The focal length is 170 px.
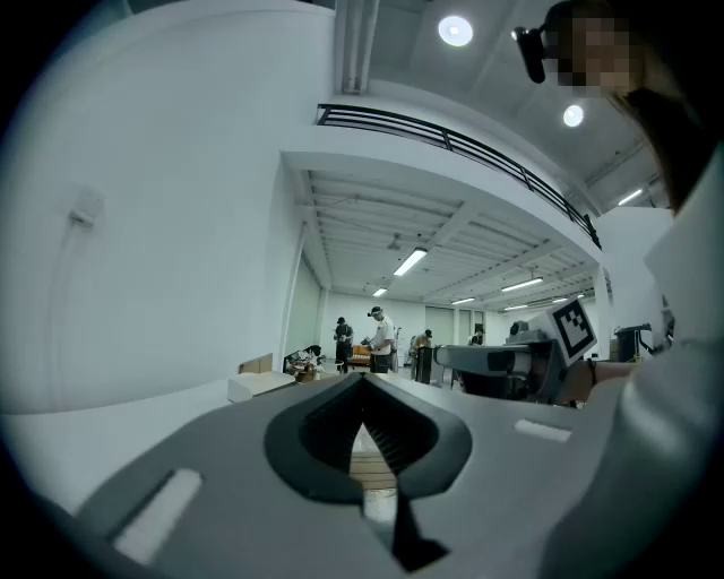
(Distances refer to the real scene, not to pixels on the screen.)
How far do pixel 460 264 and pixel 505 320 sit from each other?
2.911 meters

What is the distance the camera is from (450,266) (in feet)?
11.567

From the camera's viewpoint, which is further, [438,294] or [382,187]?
[438,294]

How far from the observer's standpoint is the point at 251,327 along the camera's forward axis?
118.0 cm

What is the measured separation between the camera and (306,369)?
7.626 ft

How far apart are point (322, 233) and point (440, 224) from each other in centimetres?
191.4

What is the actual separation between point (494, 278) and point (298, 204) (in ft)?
15.018

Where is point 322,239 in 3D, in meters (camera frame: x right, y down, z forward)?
(-0.718, -0.911, 3.066)

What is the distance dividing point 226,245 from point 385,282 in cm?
411.9

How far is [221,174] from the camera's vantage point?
0.608 meters

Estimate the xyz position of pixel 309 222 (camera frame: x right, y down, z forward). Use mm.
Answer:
(-722, -912, 2220)

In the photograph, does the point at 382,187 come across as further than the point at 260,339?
Yes

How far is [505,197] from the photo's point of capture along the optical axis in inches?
49.87

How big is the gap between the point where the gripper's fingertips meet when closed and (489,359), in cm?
12.3

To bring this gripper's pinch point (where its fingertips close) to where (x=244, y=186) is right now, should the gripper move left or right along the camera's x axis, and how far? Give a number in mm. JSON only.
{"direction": "left", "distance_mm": 718}

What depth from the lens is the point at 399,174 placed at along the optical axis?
128.9 centimetres

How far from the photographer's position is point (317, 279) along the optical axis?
4.566 m

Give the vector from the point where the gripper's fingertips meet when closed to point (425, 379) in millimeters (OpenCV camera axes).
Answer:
(1419, 1982, 3277)

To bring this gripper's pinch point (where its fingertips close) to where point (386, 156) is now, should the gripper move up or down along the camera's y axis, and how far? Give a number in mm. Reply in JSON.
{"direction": "up", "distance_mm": 1121}

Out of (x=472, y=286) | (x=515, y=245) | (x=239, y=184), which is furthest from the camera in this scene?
(x=472, y=286)

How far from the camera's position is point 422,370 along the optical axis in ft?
11.219

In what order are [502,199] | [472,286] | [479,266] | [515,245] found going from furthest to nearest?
[472,286], [479,266], [515,245], [502,199]

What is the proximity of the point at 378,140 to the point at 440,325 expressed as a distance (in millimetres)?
4690

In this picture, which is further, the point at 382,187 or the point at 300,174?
the point at 382,187

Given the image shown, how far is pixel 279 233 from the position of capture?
1.514 metres

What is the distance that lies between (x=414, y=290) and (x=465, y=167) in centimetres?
421.1

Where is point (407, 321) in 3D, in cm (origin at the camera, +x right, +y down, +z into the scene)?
(135.5, 99.4, 484.9)
